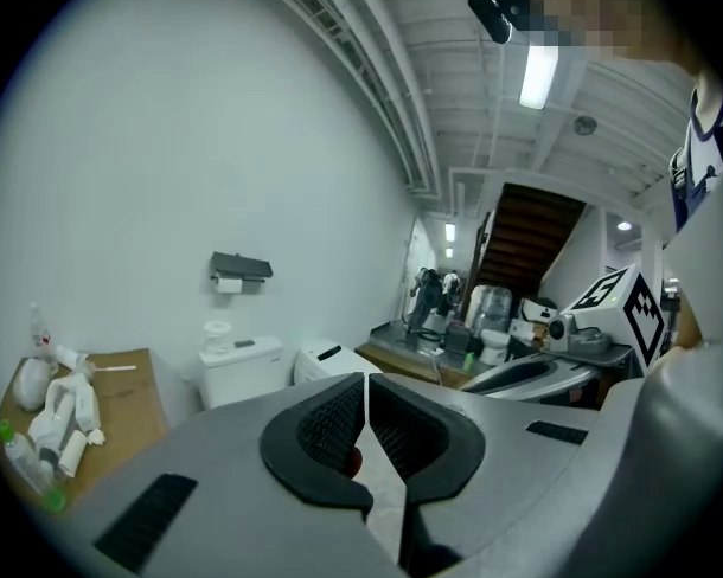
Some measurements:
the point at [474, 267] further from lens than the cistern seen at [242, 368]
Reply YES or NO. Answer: YES
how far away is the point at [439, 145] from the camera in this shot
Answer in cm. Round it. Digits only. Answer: 165
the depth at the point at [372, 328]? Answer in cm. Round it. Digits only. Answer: 246
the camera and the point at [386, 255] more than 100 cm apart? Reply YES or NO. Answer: YES
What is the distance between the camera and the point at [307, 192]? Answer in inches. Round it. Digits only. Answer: 39
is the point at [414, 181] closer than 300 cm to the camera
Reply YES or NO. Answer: YES
